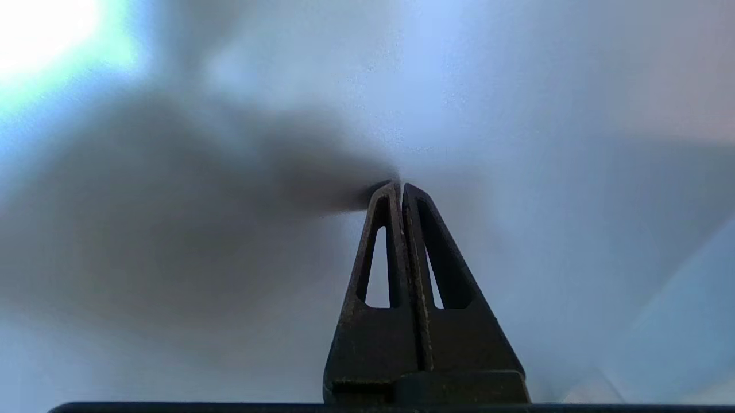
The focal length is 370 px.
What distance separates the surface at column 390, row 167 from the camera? Somewhere near 8.5 in.
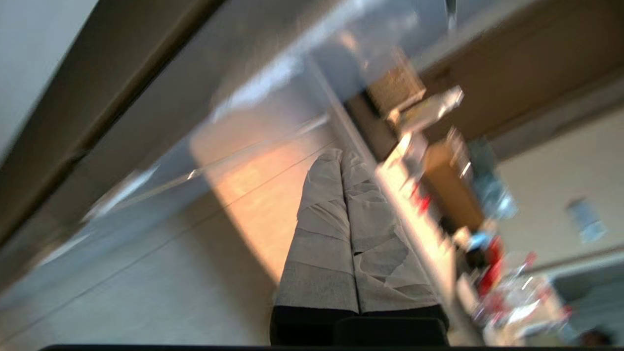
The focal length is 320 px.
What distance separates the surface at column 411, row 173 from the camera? Somewhere near 44.9 in.
